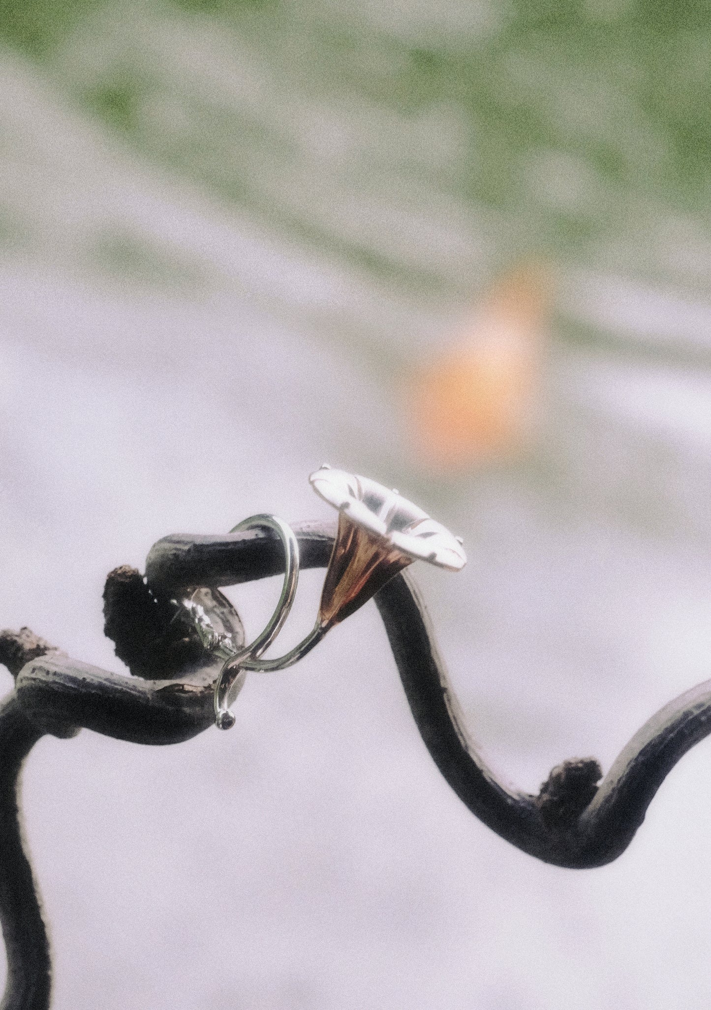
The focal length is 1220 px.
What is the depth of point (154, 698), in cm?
13.9
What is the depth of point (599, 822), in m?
0.139
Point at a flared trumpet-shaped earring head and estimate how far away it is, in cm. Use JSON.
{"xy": [374, 541], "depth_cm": 14.8}
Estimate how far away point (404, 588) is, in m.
0.147
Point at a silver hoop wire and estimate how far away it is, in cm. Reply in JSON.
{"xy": [270, 628], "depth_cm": 14.2}
